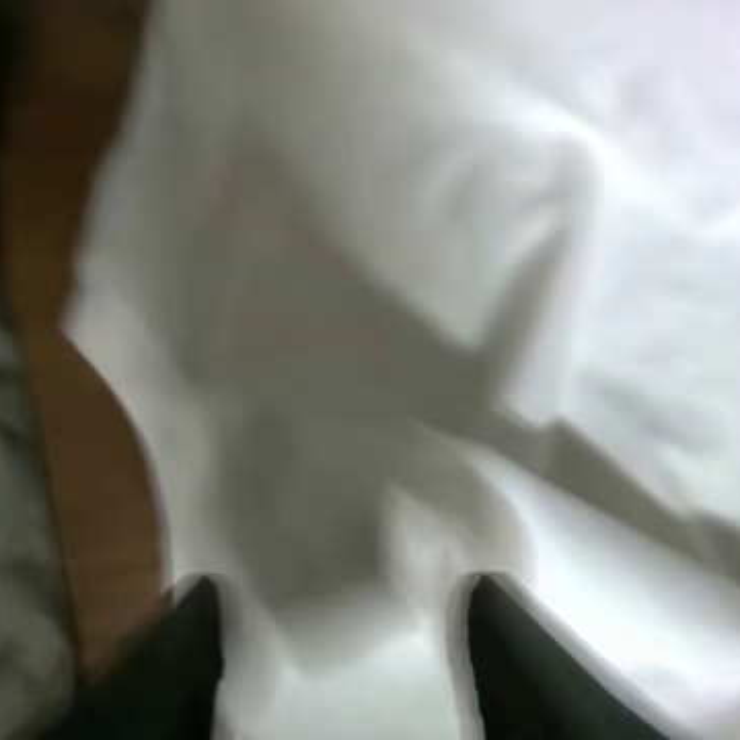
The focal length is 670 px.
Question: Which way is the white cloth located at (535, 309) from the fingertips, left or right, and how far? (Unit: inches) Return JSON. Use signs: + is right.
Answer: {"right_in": 2.5}

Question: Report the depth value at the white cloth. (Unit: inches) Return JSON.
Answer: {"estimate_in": 8.8}

